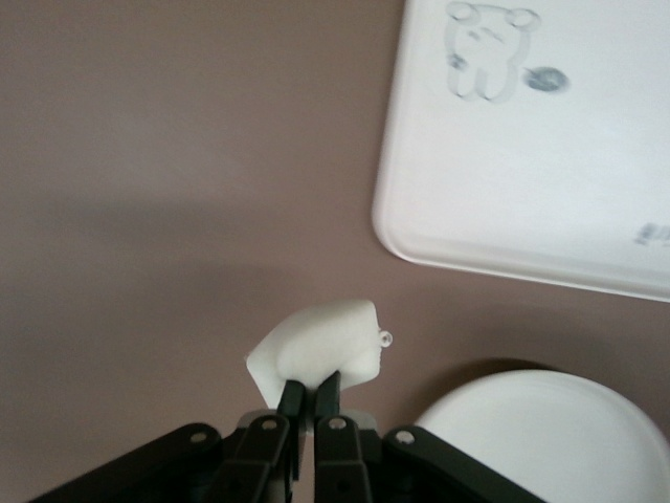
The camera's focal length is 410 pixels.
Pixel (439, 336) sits 12.1 inches from the camera.
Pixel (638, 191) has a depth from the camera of 10.9 inches.
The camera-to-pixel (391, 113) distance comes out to 11.3 inches.
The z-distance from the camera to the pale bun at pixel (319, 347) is 6.0 inches.
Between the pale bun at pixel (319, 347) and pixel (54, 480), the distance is 14.0 inches.
